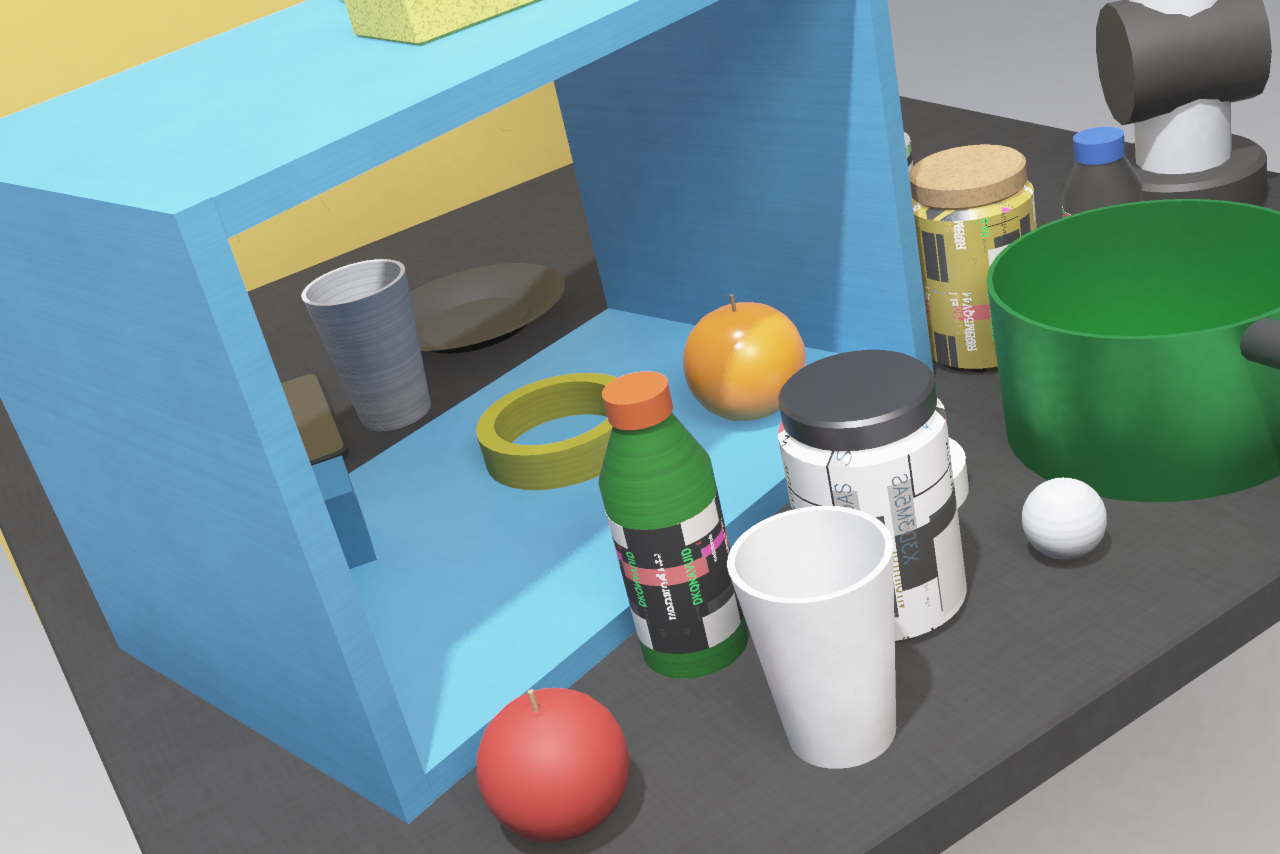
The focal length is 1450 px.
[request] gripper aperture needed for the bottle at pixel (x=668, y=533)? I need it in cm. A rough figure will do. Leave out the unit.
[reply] 5
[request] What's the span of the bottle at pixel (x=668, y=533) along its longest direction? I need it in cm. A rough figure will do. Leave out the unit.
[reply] 15
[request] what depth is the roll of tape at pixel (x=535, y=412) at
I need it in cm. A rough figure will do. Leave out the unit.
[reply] 91
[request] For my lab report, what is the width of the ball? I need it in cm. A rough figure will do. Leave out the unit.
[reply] 4
